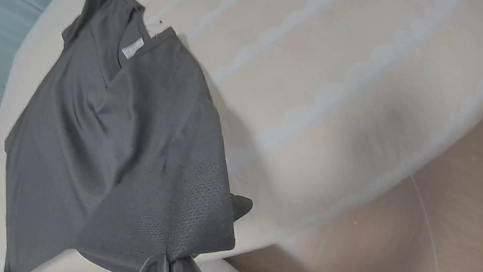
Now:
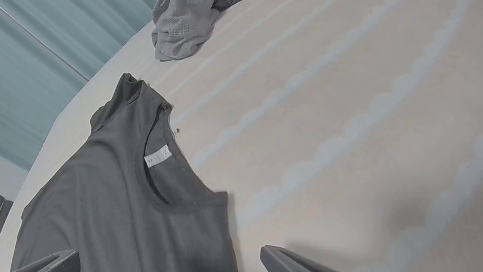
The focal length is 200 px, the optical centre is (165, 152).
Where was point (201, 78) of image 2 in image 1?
out of view
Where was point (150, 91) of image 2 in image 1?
out of view
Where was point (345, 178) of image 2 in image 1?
[306, 35]
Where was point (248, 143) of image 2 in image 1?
[227, 20]
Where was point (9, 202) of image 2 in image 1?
out of view
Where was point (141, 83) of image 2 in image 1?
out of view
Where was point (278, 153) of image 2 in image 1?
[253, 24]
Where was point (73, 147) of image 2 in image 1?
[46, 70]
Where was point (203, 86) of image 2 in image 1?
out of view
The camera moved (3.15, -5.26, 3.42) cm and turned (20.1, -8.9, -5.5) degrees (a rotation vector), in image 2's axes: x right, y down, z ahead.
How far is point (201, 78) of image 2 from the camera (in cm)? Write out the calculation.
Match in image 1: out of view, so can't triangulate
Estimated depth ≈ 27.5 cm
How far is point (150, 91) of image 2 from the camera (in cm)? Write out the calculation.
Match in image 1: out of view, so can't triangulate
Estimated depth ≈ 35.2 cm
